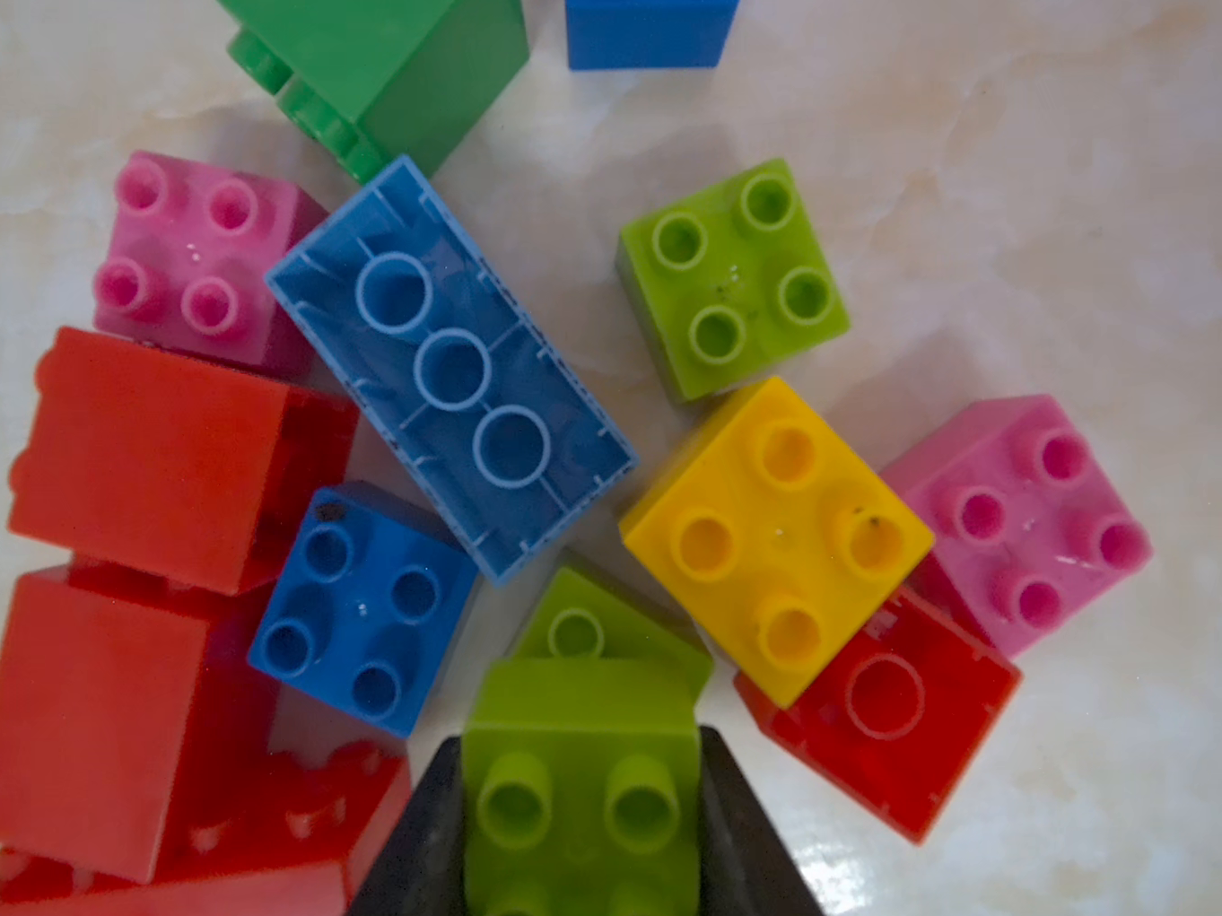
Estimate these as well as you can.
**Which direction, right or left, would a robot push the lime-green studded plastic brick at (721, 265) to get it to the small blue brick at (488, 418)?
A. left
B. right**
A. left

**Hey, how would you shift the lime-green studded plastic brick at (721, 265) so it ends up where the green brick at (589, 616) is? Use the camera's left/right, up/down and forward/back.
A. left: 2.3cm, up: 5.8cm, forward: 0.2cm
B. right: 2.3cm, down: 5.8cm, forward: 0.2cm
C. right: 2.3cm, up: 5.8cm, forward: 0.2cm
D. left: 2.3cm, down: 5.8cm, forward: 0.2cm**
D. left: 2.3cm, down: 5.8cm, forward: 0.2cm

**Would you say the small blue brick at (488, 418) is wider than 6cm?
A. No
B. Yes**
A. No

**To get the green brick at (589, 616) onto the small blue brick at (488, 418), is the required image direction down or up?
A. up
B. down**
A. up

